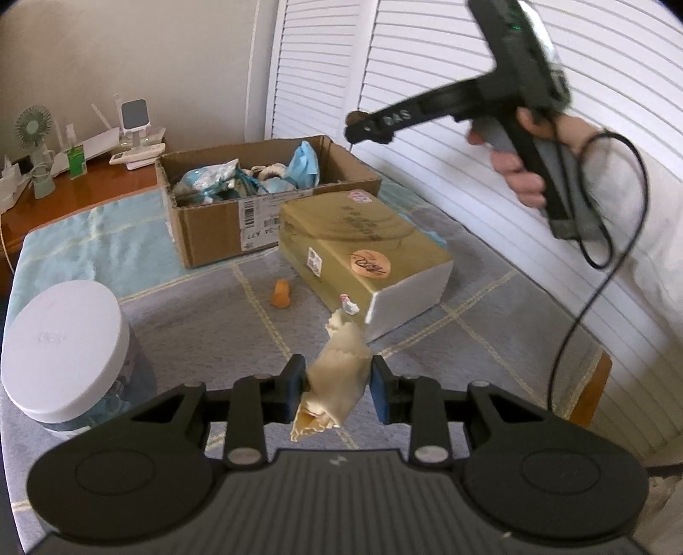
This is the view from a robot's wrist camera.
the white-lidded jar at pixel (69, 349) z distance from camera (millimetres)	125
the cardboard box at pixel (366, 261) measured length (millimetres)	153
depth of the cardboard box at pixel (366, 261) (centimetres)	22.8
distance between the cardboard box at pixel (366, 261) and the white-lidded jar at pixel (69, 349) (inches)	8.0
